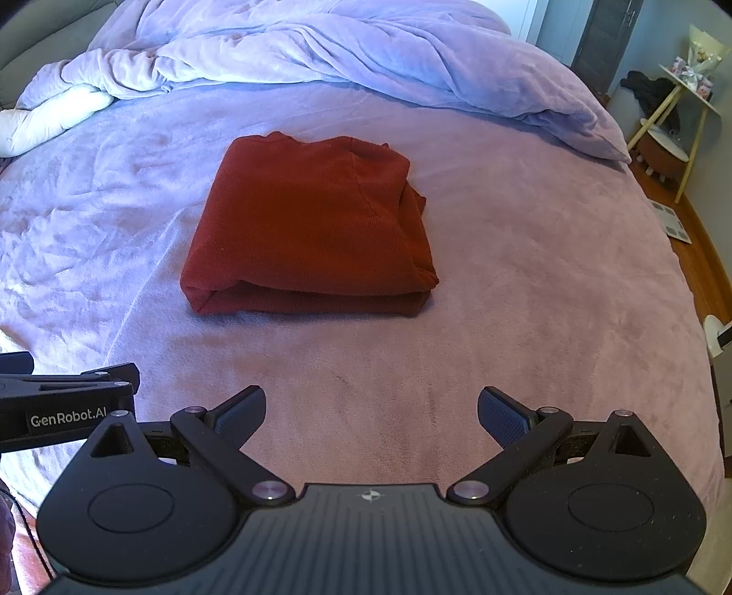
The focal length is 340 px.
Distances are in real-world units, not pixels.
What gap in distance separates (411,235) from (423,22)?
534 mm

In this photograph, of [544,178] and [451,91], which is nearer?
[544,178]

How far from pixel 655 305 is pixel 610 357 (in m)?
0.140

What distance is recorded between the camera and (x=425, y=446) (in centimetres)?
25.4

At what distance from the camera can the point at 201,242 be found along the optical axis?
289 mm

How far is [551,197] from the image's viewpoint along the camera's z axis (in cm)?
41.9

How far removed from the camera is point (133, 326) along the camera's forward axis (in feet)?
0.943

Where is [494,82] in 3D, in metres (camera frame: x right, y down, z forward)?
(0.210, -0.391, 0.460)

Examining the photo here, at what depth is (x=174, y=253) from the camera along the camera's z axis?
33.6cm

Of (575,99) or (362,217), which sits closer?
(362,217)

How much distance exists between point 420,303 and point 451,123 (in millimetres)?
377

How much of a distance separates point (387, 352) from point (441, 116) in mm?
453

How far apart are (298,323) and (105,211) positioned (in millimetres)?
371

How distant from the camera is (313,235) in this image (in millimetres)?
298

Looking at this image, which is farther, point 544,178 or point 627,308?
point 544,178

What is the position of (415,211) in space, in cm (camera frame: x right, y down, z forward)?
(4.7, -10.8, 35.6)

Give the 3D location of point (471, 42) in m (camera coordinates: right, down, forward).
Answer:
(0.181, -0.487, 0.457)

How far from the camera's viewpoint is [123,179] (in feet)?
1.345

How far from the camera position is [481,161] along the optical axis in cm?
44.9

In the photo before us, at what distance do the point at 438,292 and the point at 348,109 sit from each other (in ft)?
1.283

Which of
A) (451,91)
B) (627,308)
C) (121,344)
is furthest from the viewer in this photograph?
(451,91)

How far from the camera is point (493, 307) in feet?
1.065

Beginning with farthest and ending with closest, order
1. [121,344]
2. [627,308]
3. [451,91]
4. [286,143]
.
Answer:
[451,91], [286,143], [627,308], [121,344]
